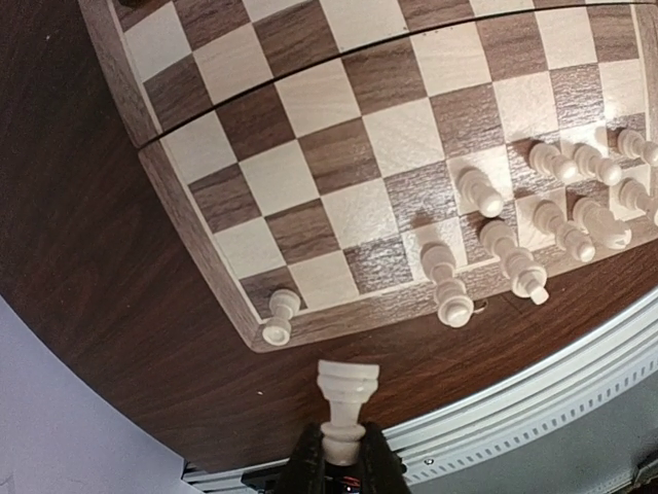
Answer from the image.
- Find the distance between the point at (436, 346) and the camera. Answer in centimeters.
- 23.8 centimeters.
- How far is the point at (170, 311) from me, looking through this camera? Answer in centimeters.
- 23.7 centimeters.
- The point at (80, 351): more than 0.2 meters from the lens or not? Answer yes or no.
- Yes.
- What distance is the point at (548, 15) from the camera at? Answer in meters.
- 0.110 meters.
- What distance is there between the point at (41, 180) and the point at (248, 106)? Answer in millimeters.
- 187 millimeters.
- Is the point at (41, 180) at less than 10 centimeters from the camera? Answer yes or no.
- No.
